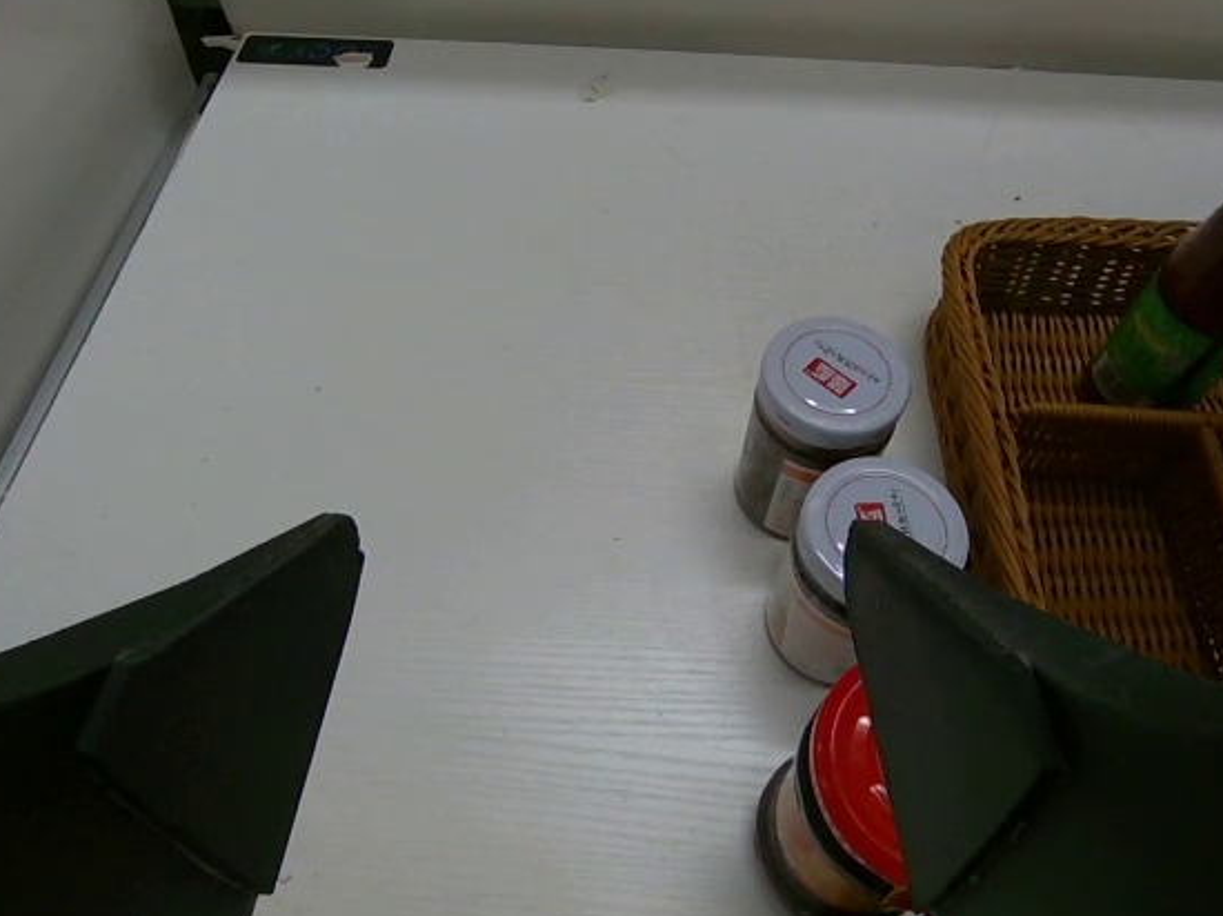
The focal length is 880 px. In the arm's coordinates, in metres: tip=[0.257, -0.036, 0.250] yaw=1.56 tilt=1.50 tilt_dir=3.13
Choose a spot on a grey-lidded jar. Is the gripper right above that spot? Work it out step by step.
Grey-lidded jar: pixel (834, 385)
Spot straight below the gripper: (588, 831)
Error right in the image ~ 0.094 m
Error up in the image ~ 0.149 m
Image right, in the arm's axes = (cos(yaw), sin(yaw)) = (cos(1.56), sin(1.56)) = (0.011, 1.000)
Image up, in the arm's axes = (-sin(yaw), cos(yaw)) = (-1.000, 0.011)
Move = error right * image right + error up * image up = 0.094 * (0.011, 1.000) + 0.149 * (-1.000, 0.011) = (-0.148, 0.096) m
Goal = tip + move = (0.257, -0.036) + (-0.148, 0.096) = (0.109, 0.060) m
Distance to move = sqrt((-0.148)**2 + 0.096**2) = 0.176 m
Lined up (within 0.02 m)? 0.176 >= 0.02, so no
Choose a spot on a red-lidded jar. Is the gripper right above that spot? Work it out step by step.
Red-lidded jar: pixel (830, 852)
Spot straight below the gripper: (588, 831)
Error right in the image ~ 0.068 m
Error up in the image ~ -0.026 m
Image right, in the arm's axes = (cos(yaw), sin(yaw)) = (cos(1.56), sin(1.56)) = (0.011, 1.000)
Image up, in the arm's axes = (-sin(yaw), cos(yaw)) = (-1.000, 0.011)
Move = error right * image right + error up * image up = 0.068 * (0.011, 1.000) + (-0.026) * (-1.000, 0.011) = (0.027, 0.068) m
Goal = tip + move = (0.257, -0.036) + (0.027, 0.068) = (0.284, 0.032) m
Distance to move = sqrt(0.027**2 + 0.068**2) = 0.073 m
Lined up (within 0.02 m)? 0.073 >= 0.02, so no
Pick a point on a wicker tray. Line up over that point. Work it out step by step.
Wicker tray: pixel (1190, 536)
Spot straight below the gripper: (588, 831)
Error right in the image ~ 0.270 m
Error up in the image ~ 0.120 m
Image right, in the arm's axes = (cos(yaw), sin(yaw)) = (cos(1.56), sin(1.56)) = (0.011, 1.000)
Image up, in the arm's axes = (-sin(yaw), cos(yaw)) = (-1.000, 0.011)
Move = error right * image right + error up * image up = 0.270 * (0.011, 1.000) + 0.120 * (-1.000, 0.011) = (-0.117, 0.271) m
Goal = tip + move = (0.257, -0.036) + (-0.117, 0.271) = (0.140, 0.235) m
Distance to move = sqrt((-0.117)**2 + 0.271**2) = 0.295 m
Lined up to begin with (within 0.02 m)? 0.295 >= 0.02, so no
